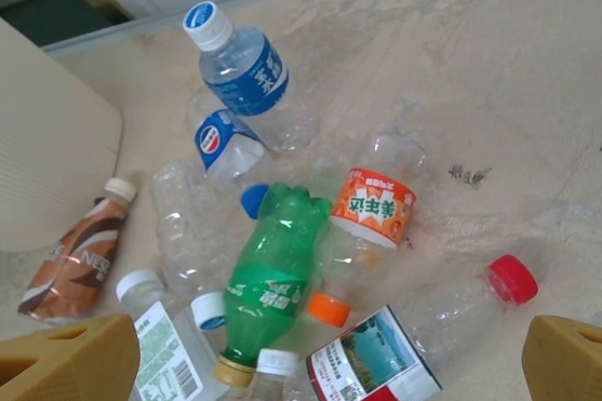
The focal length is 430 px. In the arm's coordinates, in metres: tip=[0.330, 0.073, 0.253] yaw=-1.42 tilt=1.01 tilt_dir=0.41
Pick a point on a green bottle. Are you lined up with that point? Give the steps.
Green bottle: at (272, 270)
Going straight down, the gripper lands at: (465, 384)
Offset right in the picture ≈ -0.125 m
Offset up in the picture ≈ 0.078 m
Picture right, in the arm's axes = (cos(yaw), sin(yaw)) = (cos(-1.42), sin(-1.42)) = (0.150, -0.989)
Picture up, in the arm's axes = (-sin(yaw), cos(yaw)) = (0.989, 0.150)
Move = offset right × picture right + offset up × picture up = -0.125 × (0.150, -0.989) + 0.078 × (0.989, 0.150) = (0.058, 0.135) m
Target = tip + move = (0.330, 0.073) + (0.058, 0.135) = (0.388, 0.208) m
Length of the move = √(0.058² + 0.135²) = 0.147 m
Lined up (within 0.02 m)? 0.147 ≥ 0.02, so no
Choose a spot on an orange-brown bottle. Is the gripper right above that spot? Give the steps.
Orange-brown bottle: at (64, 289)
Going straight down, the gripper lands at: (465, 384)
Offset right in the picture ≈ -0.367 m
Offset up in the picture ≈ 0.087 m
Picture right, in the arm's axes = (cos(yaw), sin(yaw)) = (cos(-1.42), sin(-1.42)) = (0.150, -0.989)
Picture up, in the arm's axes = (-sin(yaw), cos(yaw)) = (0.989, 0.150)
Move = offset right × picture right + offset up × picture up = -0.367 × (0.150, -0.989) + 0.087 × (0.989, 0.150) = (0.031, 0.376) m
Target = tip + move = (0.330, 0.073) + (0.031, 0.376) = (0.361, 0.449) m
Length of the move = √(0.031² + 0.376²) = 0.377 m
Lined up (within 0.02 m)? 0.377 ≥ 0.02, so no
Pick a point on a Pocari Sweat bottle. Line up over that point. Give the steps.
Pocari Sweat bottle: at (244, 70)
Going straight down, the gripper lands at: (465, 384)
Offset right in the picture ≈ -0.121 m
Offset up in the picture ≈ 0.217 m
Picture right, in the arm's axes = (cos(yaw), sin(yaw)) = (cos(-1.42), sin(-1.42)) = (0.150, -0.989)
Picture up, in the arm's axes = (-sin(yaw), cos(yaw)) = (0.989, 0.150)
Move = offset right × picture right + offset up × picture up = -0.121 × (0.150, -0.989) + 0.217 × (0.989, 0.150) = (0.196, 0.152) m
Target = tip + move = (0.330, 0.073) + (0.196, 0.152) = (0.526, 0.225) m
Length of the move = √(0.196² + 0.152²) = 0.248 m
Lined up to begin with (within 0.02 m)? 0.248 ≥ 0.02, so no
